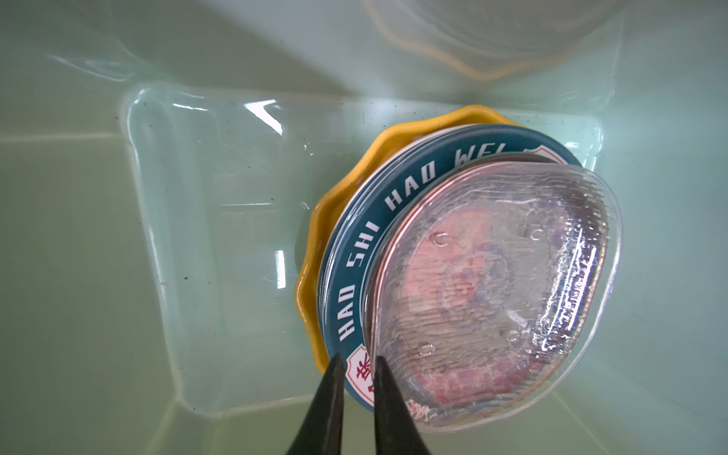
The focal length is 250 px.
How far is the bin located at <118, 276> from me, looking through this camera? (in cm) 12.4 cm or so.
How far is it from the point at <57, 323> over to the bin located at <118, 276>? (in cm) Best guess: 3.2 cm.
hey which is further back, the point at <214, 146> or the point at <569, 98> Looks like the point at <569, 98>.
What's the camera depth reading for the point at <325, 135>? (in cm) Looks like 14.8 cm.
Work out how far the point at <451, 411> is from the plates located at <356, 252>. (in cm) 11.7 cm or so.
Which is nearest the camera out of the plates located at <356, 252> and the point at <543, 436>? Should be the plates located at <356, 252>.
What distance is the point at <451, 411> from the camera at? (in cm) The point at <451, 411> sits about 15.9 cm away.
